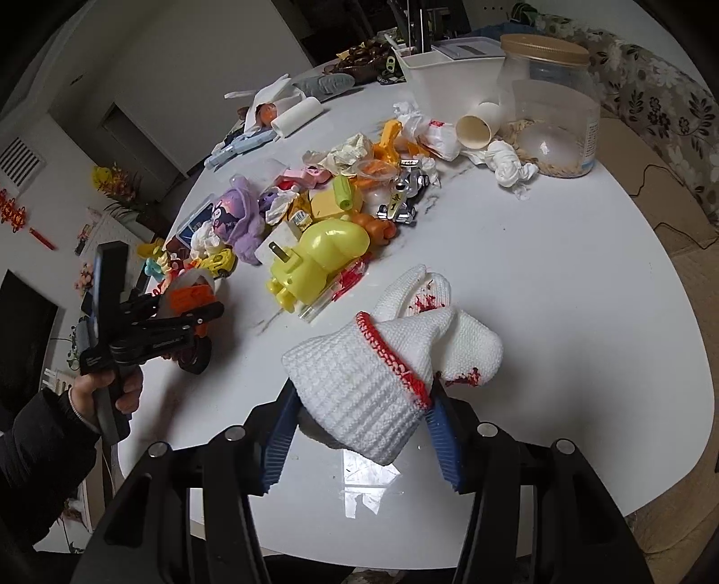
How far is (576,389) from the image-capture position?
0.140m

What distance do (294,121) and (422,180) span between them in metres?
0.385

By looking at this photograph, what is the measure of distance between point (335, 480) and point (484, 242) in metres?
0.225

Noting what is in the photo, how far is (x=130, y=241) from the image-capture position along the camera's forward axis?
1.984 meters

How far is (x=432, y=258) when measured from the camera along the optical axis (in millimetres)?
227

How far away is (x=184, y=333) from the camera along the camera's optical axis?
0.213 m

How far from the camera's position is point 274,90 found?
45.0 centimetres

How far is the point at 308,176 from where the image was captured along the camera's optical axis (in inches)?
11.91

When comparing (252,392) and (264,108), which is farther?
(264,108)

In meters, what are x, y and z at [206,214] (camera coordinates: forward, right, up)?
(0.340, -0.229, 0.141)

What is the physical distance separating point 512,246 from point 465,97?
0.699 feet

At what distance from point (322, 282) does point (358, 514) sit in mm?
188

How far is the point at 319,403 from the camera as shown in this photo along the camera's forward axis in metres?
0.093

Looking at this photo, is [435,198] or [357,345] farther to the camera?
[435,198]

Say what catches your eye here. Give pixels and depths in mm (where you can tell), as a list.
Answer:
- white table [561,279]: 176 mm
- paper cup [476,126]: 217 mm
- white knitted glove [386,354]: 93 mm
- glass jar [552,103]

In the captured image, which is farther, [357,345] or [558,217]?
[558,217]

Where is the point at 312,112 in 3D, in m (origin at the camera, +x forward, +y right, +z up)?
(0.465, -0.104, 0.416)

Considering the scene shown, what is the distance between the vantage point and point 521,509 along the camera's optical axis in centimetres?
12.1
